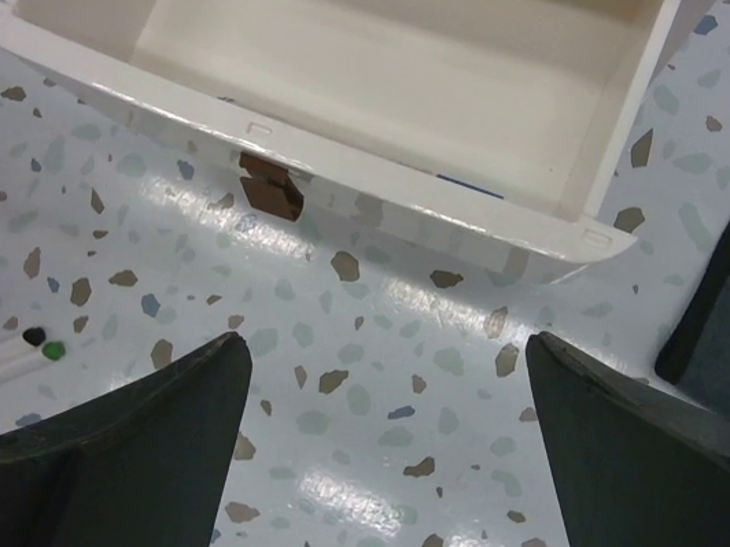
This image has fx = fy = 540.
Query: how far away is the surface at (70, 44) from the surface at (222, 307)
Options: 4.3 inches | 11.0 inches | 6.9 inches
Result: 6.9 inches
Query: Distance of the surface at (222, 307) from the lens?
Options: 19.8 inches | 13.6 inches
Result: 13.6 inches
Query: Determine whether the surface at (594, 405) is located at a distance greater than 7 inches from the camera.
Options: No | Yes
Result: No
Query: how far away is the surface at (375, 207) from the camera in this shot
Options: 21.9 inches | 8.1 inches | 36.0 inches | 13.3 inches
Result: 8.1 inches
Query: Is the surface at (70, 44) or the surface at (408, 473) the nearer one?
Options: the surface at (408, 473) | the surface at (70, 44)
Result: the surface at (70, 44)
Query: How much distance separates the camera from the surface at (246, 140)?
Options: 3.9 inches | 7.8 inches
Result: 7.8 inches
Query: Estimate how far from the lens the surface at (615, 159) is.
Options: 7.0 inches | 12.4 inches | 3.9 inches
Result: 7.0 inches
